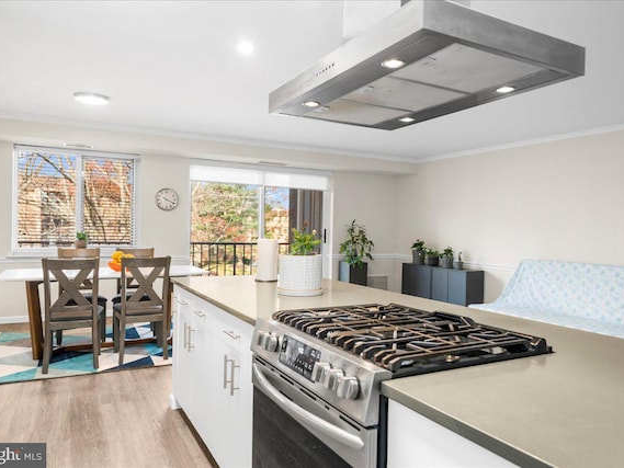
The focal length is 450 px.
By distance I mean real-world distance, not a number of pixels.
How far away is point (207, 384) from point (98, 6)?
2.10 meters

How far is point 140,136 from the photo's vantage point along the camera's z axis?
17.7 ft

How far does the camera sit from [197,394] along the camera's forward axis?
2429 mm

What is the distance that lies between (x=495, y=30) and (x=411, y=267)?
5.94m

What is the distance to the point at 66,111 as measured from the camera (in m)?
4.67

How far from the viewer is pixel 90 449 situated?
241 centimetres

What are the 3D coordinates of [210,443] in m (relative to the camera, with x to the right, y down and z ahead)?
(-0.50, 1.03, 2.23)

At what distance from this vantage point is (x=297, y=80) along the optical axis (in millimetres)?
1640

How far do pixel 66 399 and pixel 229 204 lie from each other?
411 cm

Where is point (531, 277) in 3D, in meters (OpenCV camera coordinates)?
(2.54, 0.51, 5.16)

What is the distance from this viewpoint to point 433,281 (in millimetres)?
6492

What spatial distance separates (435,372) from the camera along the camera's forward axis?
1058mm

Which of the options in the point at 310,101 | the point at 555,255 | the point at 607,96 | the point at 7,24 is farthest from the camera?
the point at 555,255

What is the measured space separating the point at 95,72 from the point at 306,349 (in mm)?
3159

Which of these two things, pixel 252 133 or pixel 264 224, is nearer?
pixel 252 133

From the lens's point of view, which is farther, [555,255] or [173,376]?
[555,255]

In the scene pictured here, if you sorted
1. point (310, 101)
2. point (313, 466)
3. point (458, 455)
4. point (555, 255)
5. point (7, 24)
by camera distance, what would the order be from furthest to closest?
point (555, 255)
point (7, 24)
point (310, 101)
point (313, 466)
point (458, 455)

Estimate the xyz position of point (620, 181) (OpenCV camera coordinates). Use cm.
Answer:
(322, -55, 463)

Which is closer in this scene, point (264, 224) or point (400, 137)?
point (400, 137)

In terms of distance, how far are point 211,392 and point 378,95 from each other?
1580 mm

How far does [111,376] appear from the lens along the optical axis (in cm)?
354

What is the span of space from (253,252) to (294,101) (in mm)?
5647

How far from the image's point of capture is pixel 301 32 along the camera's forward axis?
2734 millimetres
